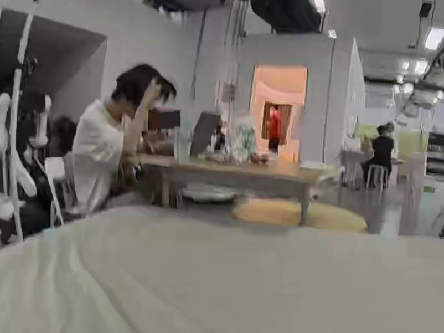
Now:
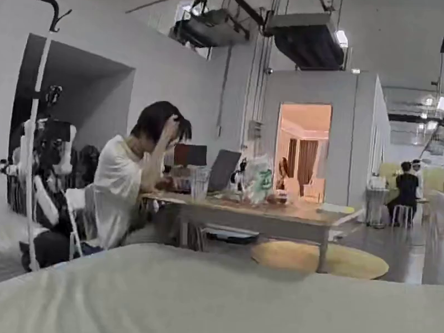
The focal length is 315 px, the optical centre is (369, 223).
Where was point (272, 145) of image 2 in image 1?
[246, 108]
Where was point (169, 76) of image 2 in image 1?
[142, 42]
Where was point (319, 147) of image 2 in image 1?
[293, 110]
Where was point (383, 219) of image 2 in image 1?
[358, 179]
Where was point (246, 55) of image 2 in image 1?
[220, 19]
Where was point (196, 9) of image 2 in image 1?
out of view
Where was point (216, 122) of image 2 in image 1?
[190, 86]
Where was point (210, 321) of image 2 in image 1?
[206, 272]
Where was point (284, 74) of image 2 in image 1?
[259, 37]
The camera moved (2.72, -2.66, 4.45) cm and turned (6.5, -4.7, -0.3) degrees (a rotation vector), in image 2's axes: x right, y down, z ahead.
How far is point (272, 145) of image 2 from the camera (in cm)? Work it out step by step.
Match in image 1: (246, 108)
Lens distortion: too large to triangulate
Estimated depth: about 612.4 cm
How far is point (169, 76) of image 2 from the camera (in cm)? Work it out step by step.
Match in image 1: (142, 42)
Lens distortion: too large to triangulate
Estimated depth: about 422.3 cm
